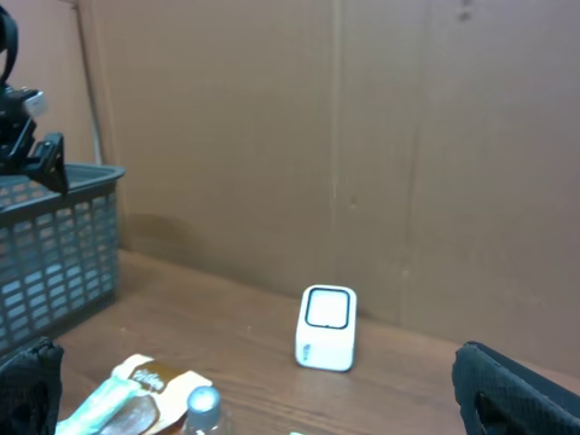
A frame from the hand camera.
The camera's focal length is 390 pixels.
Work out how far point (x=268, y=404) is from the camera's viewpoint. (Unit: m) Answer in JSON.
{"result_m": 0.563}
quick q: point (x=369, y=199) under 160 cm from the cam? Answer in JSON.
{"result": true}
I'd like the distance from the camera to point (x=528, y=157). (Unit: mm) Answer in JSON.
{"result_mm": 567}
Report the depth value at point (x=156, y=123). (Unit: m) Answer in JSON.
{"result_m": 0.924}
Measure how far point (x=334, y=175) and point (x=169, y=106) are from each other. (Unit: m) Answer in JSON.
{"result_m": 0.431}
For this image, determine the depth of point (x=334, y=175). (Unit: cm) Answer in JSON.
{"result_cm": 72.2}
